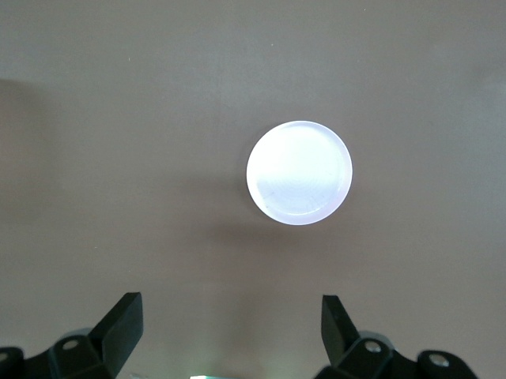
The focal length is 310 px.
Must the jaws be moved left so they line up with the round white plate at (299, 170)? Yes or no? no
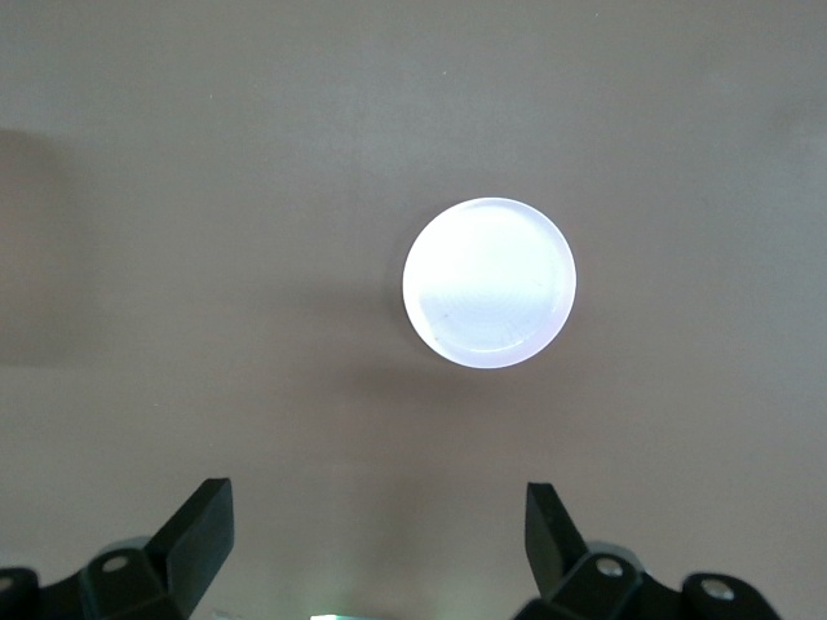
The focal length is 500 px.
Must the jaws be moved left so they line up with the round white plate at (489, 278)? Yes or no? no
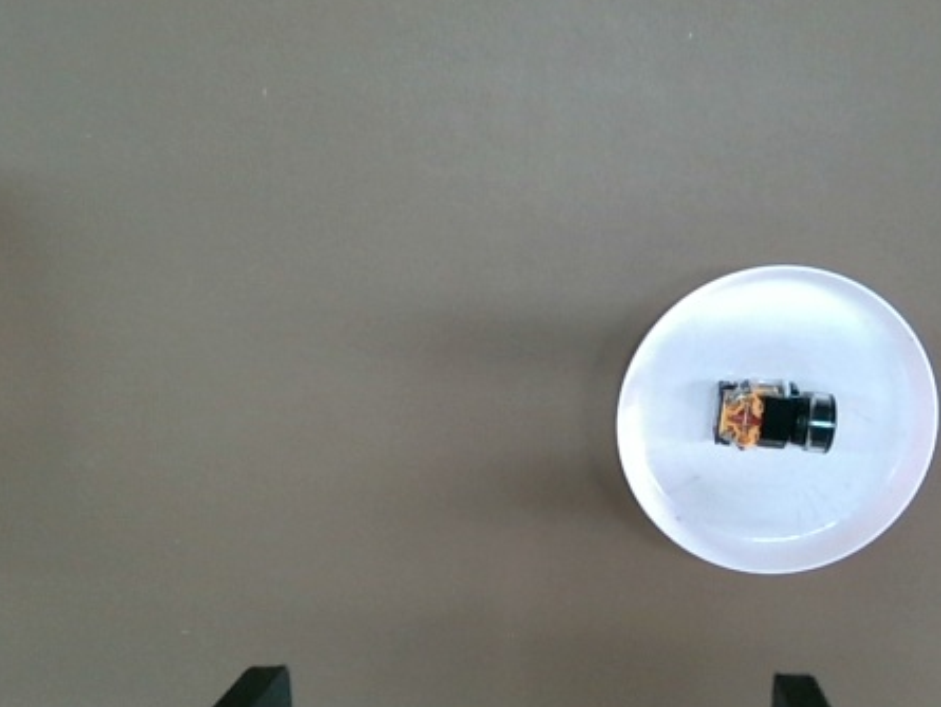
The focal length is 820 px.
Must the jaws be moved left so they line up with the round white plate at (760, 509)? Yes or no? no
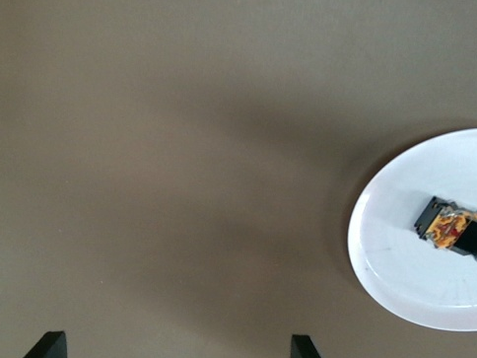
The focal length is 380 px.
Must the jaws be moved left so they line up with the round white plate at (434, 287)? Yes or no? no
